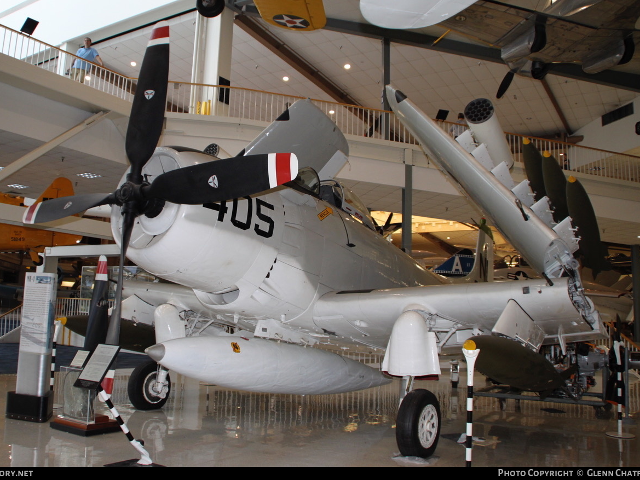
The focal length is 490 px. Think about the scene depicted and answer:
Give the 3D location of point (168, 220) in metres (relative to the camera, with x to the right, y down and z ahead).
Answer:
(-1.17, -0.15, 3.79)

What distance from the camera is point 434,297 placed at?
4.42 m

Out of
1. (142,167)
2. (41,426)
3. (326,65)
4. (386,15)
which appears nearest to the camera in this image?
(142,167)

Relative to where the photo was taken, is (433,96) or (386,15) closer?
(386,15)

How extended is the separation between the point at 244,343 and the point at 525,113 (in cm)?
1883

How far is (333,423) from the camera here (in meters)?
5.57

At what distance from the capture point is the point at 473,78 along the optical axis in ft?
58.7

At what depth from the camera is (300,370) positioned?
4.86 m

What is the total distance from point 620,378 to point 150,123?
559cm

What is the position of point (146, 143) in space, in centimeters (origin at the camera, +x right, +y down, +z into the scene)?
(-142, -79, 401)

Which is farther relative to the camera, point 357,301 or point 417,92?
point 417,92

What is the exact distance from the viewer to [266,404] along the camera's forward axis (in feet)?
21.5

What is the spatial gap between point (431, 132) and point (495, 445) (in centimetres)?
318

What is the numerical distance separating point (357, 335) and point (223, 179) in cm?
247

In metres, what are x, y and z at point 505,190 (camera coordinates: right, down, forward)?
(1.76, -0.47, 4.70)

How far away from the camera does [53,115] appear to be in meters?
10.8

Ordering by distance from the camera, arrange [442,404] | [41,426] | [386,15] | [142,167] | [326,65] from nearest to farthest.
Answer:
[142,167], [41,426], [386,15], [442,404], [326,65]

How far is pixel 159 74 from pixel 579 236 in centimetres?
488

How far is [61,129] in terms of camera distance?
10944mm

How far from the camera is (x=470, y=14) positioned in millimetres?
11017

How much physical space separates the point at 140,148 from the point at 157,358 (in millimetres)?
1775

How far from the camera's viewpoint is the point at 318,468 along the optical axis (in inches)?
146

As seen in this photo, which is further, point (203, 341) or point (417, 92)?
point (417, 92)
